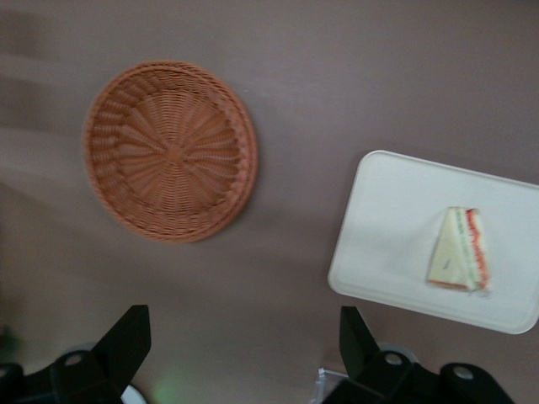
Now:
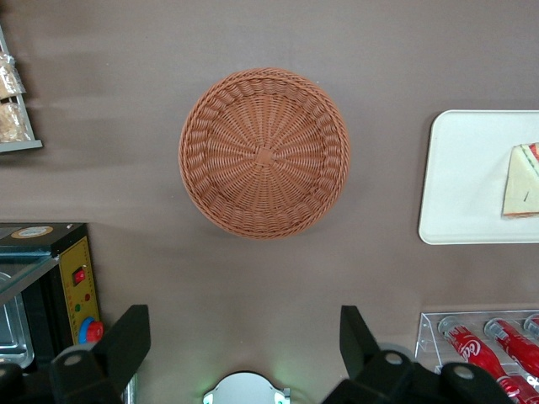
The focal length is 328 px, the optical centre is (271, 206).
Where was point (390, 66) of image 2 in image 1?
[324, 91]
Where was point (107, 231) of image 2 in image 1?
[12, 195]
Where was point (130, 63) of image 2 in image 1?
[65, 33]
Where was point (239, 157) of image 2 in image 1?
[150, 150]
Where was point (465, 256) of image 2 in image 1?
[378, 316]
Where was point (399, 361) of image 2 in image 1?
on the gripper
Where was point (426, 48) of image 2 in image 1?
[366, 80]
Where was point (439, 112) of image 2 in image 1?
[369, 150]
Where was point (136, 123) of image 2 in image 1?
[61, 93]
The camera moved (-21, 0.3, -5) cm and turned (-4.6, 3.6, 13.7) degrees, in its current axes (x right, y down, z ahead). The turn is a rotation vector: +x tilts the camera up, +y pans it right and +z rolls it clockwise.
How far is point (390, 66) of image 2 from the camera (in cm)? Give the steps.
In image 1: (324, 91)
Lens distortion: small
Corrected for the turn = (324, 91) rotated by (4.6, -3.6, -13.7) degrees = (272, 54)
Disparity in x = 272 - 390 = -118 px
Pixels from centre = 272 - 271 = 1 px
Depth = (focal length · move right - pixels from centre · move ahead) / disparity = (328 · (-21) - 1 · (-5)) / (-118) = (-6888 - (-5)) / (-118) = -6883 / (-118) = 58.3 cm
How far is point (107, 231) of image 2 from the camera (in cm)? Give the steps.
In image 1: (12, 195)
Lens distortion: small
Corrected for the turn = (12, 195) rotated by (4.6, -3.6, -13.7) degrees = (-21, 235)
Disparity in x = -21 - 107 = -128 px
Pixels from centre = -21 - 271 = -292 px
Depth = (focal length · move right - pixels from centre · move ahead) / disparity = (328 · (-21) - (-292) · (-5)) / (-128) = (-6888 - 1460) / (-128) = -8348 / (-128) = 65.2 cm
